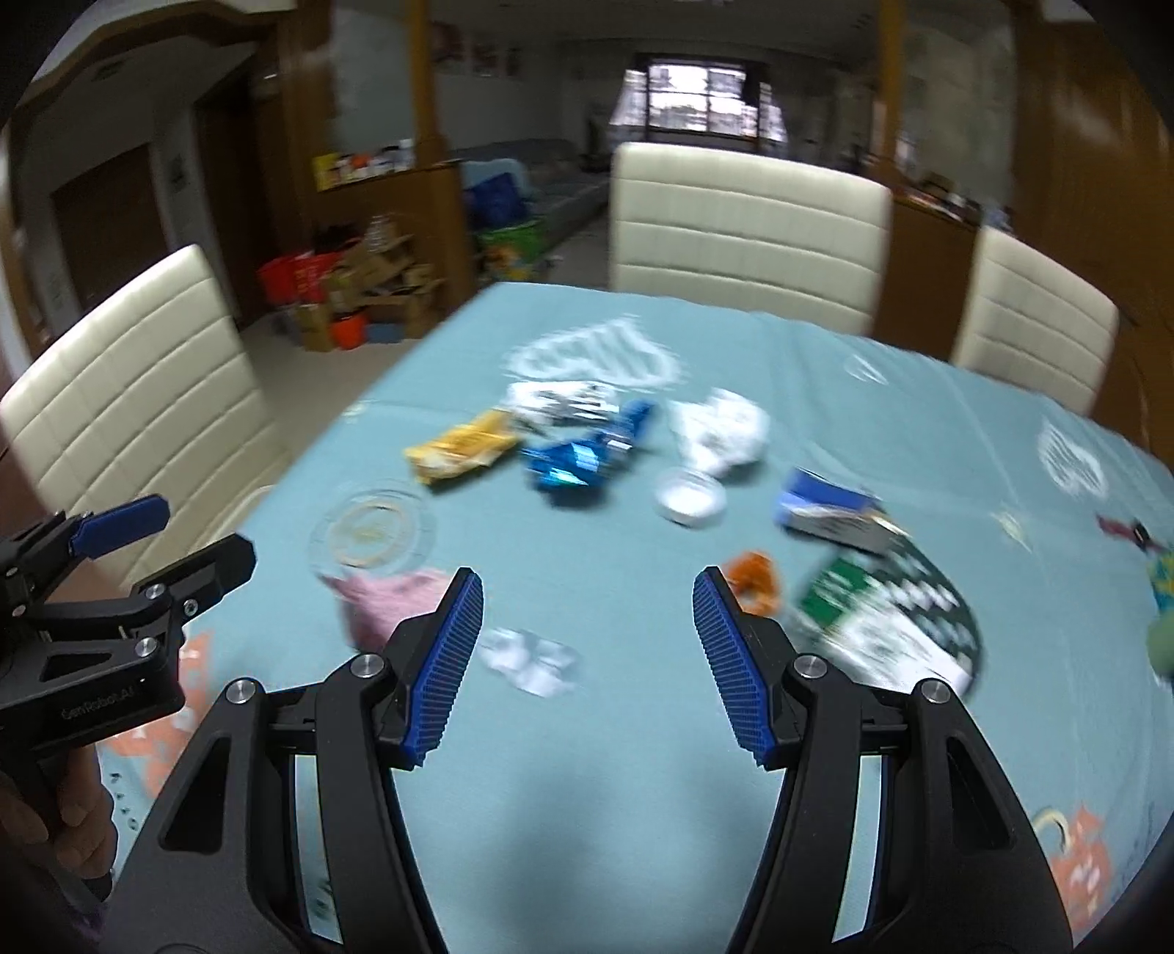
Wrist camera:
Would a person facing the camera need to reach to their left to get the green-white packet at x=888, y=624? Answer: yes
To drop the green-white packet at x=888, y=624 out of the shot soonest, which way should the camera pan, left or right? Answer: left
